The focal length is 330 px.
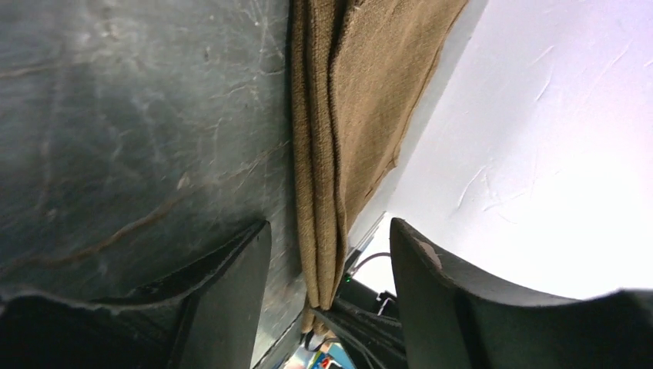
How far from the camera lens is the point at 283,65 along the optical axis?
0.344ft

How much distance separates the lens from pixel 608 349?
0.04 metres

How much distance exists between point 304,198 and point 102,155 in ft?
0.30

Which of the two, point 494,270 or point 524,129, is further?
point 494,270

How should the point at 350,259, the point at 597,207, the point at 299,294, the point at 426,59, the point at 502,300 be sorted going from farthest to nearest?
the point at 597,207, the point at 350,259, the point at 299,294, the point at 426,59, the point at 502,300

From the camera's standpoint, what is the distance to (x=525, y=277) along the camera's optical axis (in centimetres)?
69.6

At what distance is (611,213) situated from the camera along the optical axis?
61.8cm

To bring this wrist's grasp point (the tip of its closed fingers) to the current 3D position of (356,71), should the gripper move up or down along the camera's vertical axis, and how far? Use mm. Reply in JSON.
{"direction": "up", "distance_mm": 68}

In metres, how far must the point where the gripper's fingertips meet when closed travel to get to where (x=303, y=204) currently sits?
0.01

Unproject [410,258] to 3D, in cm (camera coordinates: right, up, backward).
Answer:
(2.5, -2.3, -10.5)

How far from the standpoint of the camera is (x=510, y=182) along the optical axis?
669mm

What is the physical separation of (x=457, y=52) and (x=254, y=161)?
0.52 meters

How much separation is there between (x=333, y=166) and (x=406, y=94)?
11.7 cm

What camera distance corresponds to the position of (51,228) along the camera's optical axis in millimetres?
61

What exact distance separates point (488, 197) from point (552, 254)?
0.556 ft

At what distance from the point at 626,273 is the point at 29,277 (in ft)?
2.80

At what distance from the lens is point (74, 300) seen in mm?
74

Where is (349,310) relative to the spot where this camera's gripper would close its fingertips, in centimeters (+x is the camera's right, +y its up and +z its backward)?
(1.4, -6.4, -7.0)

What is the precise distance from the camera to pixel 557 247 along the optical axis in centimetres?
66.2

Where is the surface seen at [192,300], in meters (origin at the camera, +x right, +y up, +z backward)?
(-0.029, -0.024, -0.068)

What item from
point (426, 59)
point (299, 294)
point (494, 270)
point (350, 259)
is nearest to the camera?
point (426, 59)

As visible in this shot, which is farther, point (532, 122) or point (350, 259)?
point (532, 122)

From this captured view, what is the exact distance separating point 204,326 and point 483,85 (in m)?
0.70

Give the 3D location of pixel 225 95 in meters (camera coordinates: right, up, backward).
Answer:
(-0.028, 0.024, -0.087)

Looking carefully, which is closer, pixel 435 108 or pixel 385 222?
pixel 435 108

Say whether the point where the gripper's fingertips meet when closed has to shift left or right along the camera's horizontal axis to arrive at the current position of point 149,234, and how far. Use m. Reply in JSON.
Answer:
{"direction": "left", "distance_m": 0.045}

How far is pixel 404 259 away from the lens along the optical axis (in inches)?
4.47
